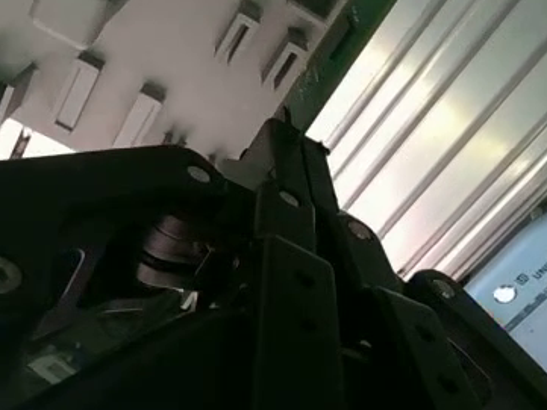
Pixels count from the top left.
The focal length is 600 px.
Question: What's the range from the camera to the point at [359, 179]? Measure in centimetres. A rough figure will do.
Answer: 46 centimetres

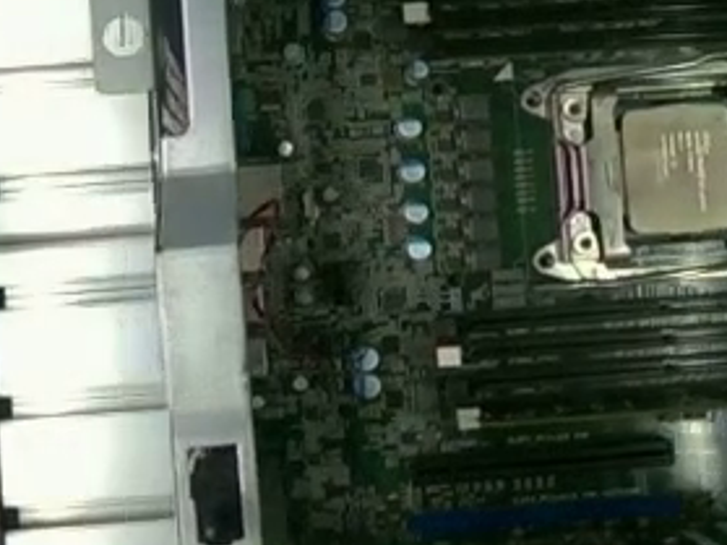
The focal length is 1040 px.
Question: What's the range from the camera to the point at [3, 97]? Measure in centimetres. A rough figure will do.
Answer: 36 centimetres

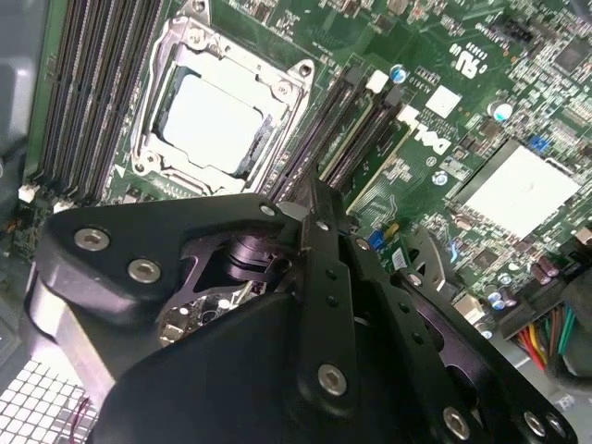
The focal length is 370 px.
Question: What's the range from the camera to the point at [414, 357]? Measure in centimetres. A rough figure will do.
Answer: 8 centimetres

